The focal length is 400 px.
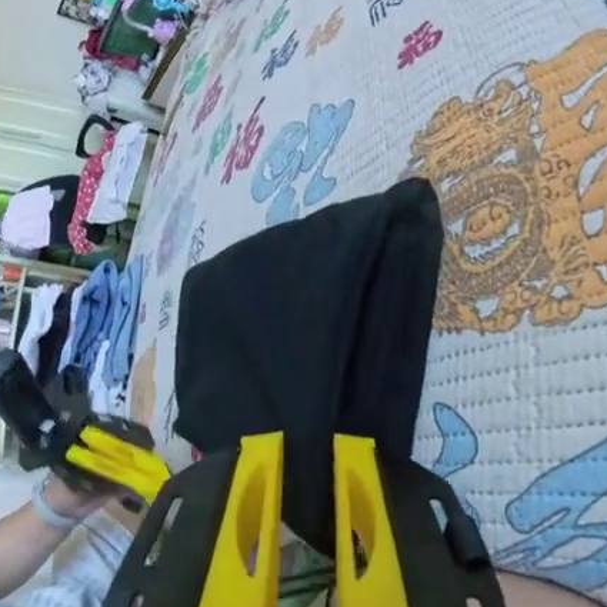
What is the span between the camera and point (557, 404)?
0.438 feet

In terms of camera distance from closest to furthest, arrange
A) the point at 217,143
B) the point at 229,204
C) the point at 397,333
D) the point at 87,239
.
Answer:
1. the point at 397,333
2. the point at 229,204
3. the point at 217,143
4. the point at 87,239

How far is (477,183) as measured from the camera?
0.20 metres

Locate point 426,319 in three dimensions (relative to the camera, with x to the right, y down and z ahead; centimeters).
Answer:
(6.1, 0.6, 19.9)

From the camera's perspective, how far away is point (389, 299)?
0.20 meters

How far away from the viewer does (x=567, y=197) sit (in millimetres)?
159

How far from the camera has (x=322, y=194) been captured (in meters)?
0.32

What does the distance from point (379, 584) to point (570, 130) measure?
0.678 ft

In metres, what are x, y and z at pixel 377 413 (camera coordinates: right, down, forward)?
(0.035, 0.050, 0.182)

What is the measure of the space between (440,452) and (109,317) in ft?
2.60

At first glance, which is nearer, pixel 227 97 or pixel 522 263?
pixel 522 263

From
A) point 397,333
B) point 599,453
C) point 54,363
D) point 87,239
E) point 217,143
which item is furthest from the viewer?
point 87,239

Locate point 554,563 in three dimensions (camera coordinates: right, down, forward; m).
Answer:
(0.100, 0.091, 0.112)

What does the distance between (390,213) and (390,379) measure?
0.09 meters

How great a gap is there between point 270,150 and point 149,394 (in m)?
0.41

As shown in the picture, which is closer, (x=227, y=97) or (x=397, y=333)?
(x=397, y=333)

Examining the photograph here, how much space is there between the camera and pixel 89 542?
0.43 meters

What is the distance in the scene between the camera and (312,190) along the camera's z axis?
1.101ft

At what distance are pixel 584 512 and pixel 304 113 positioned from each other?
1.283 ft

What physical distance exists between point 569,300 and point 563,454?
2.45 inches

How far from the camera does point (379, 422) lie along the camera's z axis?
18.1 cm

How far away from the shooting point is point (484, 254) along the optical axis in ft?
0.61

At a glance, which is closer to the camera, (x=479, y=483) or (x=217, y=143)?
(x=479, y=483)
